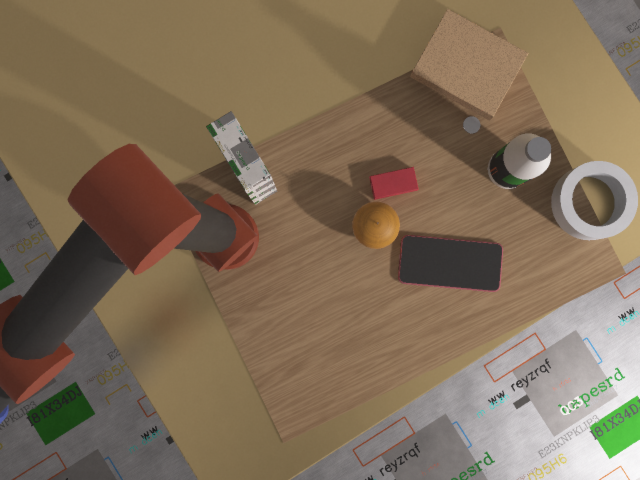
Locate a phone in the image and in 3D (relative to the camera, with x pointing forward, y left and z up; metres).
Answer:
[450,263], at (1.250, -0.188, -0.034)

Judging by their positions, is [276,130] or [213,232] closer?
[213,232]

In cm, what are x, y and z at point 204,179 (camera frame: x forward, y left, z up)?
(126.5, 16.8, 8.8)

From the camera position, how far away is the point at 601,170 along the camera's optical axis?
3.998 ft

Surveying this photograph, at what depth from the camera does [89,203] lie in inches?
26.02

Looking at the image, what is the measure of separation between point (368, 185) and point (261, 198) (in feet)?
0.517

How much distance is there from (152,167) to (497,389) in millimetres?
1454

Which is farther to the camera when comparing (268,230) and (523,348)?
(523,348)

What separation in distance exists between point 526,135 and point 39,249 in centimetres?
125.9

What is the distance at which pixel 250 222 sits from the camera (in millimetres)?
1226

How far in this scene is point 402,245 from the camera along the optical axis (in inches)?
49.28

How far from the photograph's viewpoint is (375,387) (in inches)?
49.14

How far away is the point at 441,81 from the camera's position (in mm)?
1243

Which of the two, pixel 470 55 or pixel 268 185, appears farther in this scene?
pixel 470 55

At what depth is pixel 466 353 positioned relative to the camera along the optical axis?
4.112 ft

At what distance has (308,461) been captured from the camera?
1244 mm

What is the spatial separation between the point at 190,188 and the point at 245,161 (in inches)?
8.16

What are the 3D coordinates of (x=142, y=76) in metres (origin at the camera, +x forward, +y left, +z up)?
(1.276, 0.260, 0.240)
